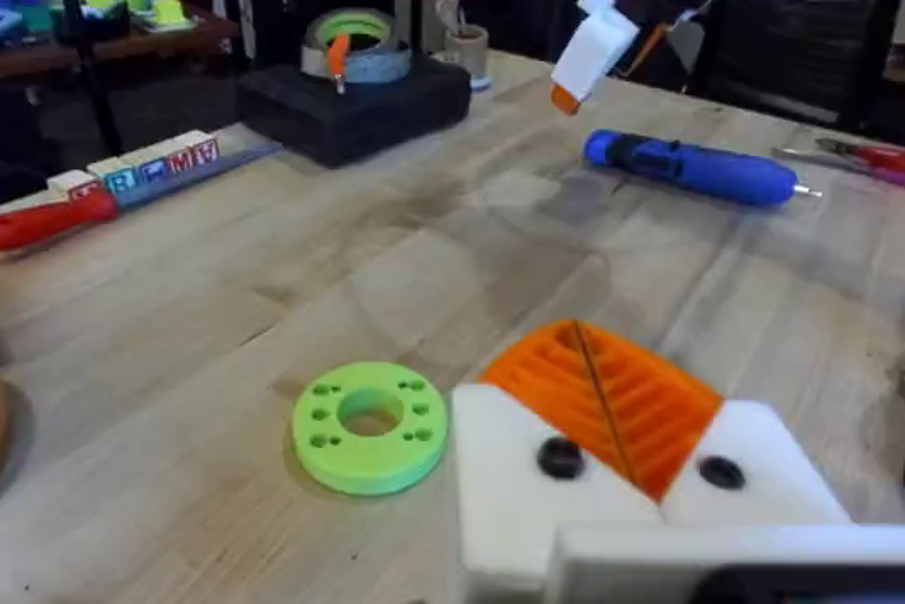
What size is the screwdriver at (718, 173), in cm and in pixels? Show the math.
Physical span ≈ 24.8 cm
Endpoints: (585, 147), (821, 194)
Span in pixels = √((821 - 585)² + (194 - 147)²) = 241 px
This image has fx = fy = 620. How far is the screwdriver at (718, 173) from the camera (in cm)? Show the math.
Distance from the camera = focal length · physical span / span in pixels = 620 · 24.8 / 241 = 63.8 cm
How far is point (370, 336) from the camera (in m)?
0.436
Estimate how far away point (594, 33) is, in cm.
47.7
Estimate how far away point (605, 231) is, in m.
0.568
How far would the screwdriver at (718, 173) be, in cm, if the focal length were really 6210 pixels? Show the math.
Distance from the camera = focal length · physical span / span in pixels = 6210 · 24.8 / 241 = 639.0 cm
